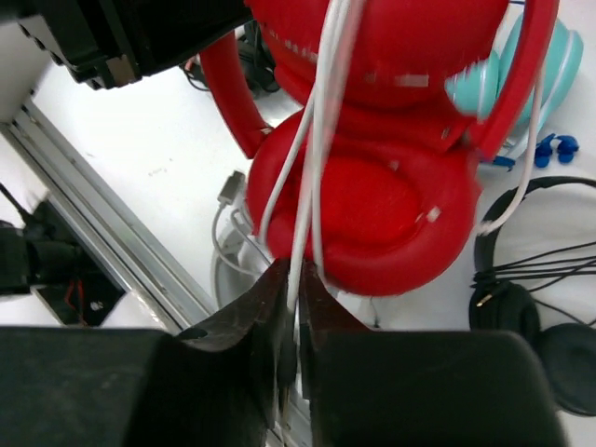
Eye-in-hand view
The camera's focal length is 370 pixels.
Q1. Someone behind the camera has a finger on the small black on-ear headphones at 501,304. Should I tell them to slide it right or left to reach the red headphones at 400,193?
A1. left

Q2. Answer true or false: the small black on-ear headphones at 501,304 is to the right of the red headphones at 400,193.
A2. true

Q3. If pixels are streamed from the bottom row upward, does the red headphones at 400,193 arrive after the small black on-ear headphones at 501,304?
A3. yes

